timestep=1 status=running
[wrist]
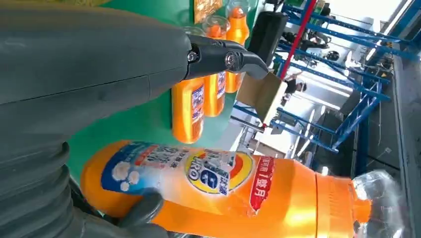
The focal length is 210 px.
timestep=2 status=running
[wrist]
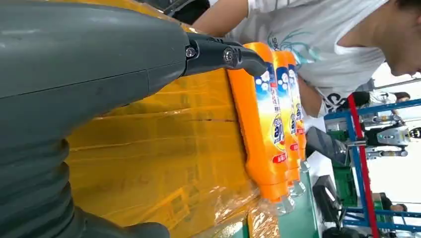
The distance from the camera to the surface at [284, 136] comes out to 37.3 centimeters.
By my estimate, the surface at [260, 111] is 33.3 centimeters from the camera.
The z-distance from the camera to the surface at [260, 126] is 33.3 centimeters.
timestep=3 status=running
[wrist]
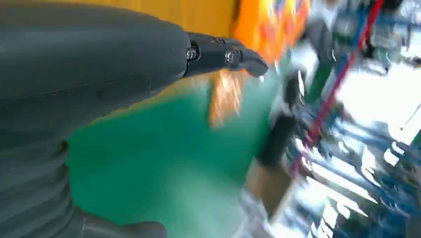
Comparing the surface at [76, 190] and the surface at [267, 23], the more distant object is the surface at [267, 23].
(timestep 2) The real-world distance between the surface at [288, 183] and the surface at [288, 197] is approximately 2.5 centimeters.
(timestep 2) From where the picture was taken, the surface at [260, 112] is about 33.3 centimeters away.
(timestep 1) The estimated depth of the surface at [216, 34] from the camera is 46.5 centimeters.
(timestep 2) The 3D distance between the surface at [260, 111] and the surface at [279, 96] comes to 7.2 centimeters.
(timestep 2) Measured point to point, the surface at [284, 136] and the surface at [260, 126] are 6.7 centimeters apart.
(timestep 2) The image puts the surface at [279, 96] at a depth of 38.1 centimeters.
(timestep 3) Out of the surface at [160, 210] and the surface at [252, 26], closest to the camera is the surface at [252, 26].
